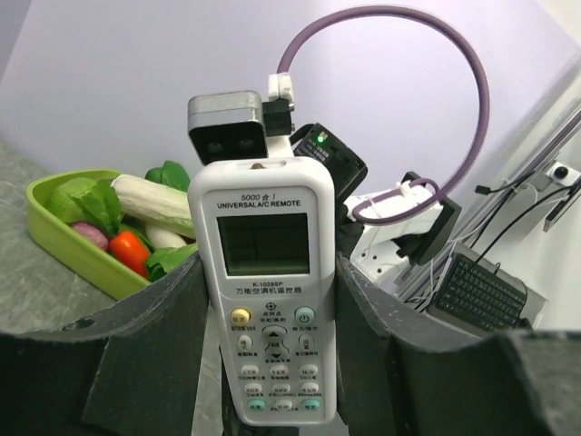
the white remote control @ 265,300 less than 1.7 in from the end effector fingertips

Yes

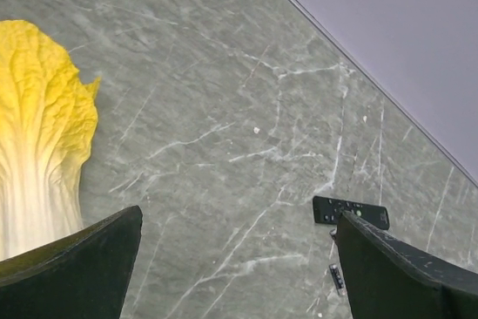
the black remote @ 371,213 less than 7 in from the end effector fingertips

No

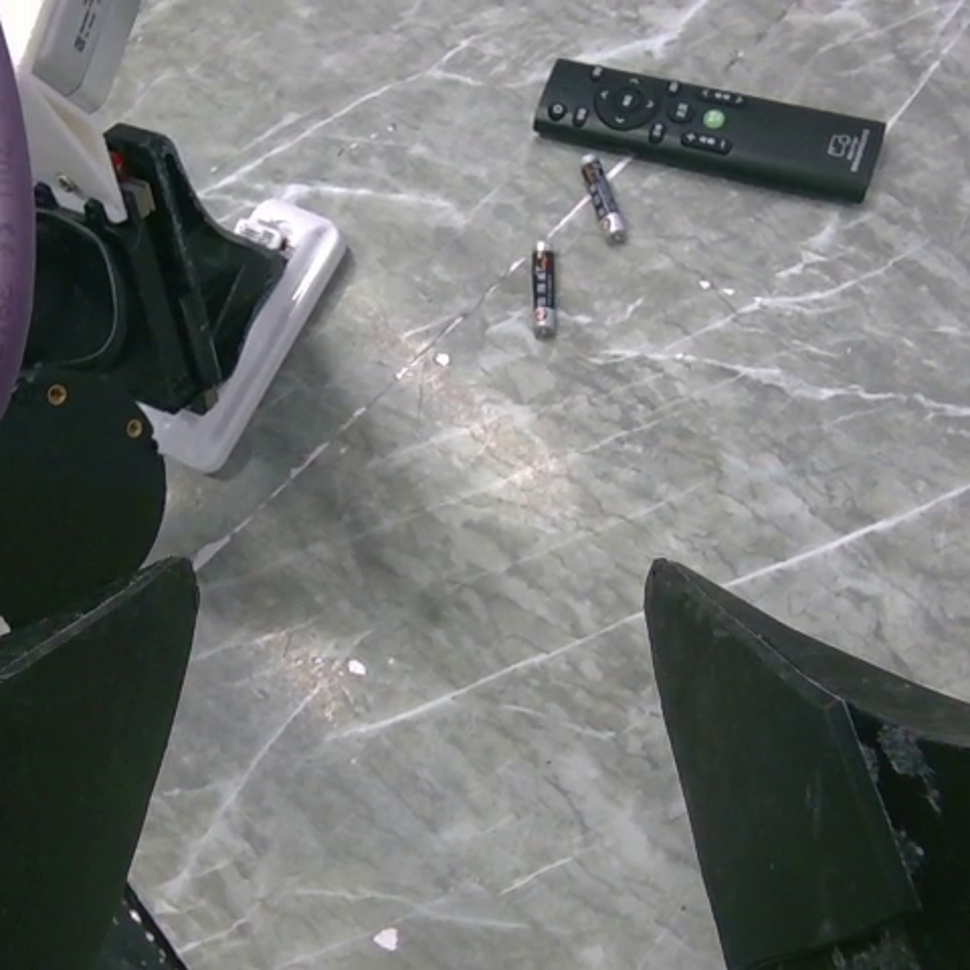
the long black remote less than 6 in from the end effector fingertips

No

